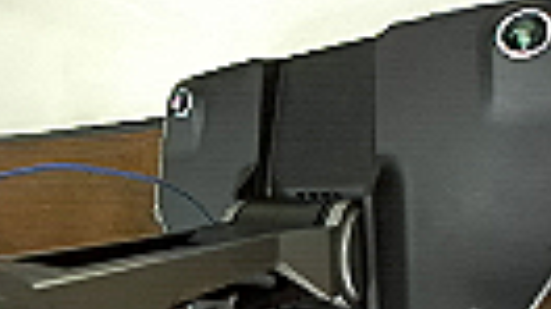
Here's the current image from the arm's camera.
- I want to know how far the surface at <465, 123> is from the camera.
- 16.8 inches.
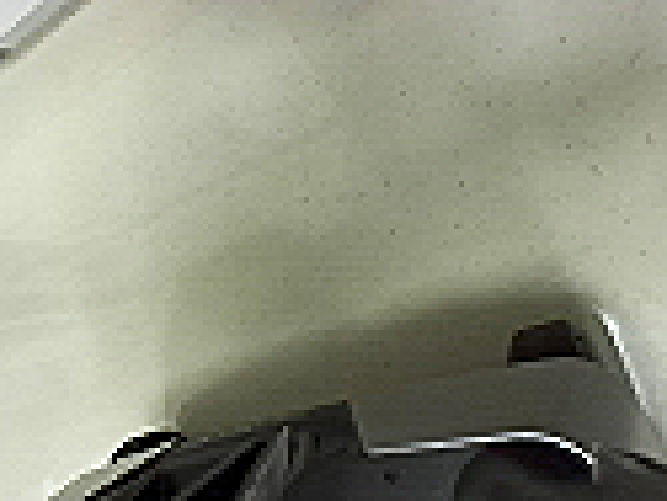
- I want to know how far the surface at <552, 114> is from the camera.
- 20.5 inches.
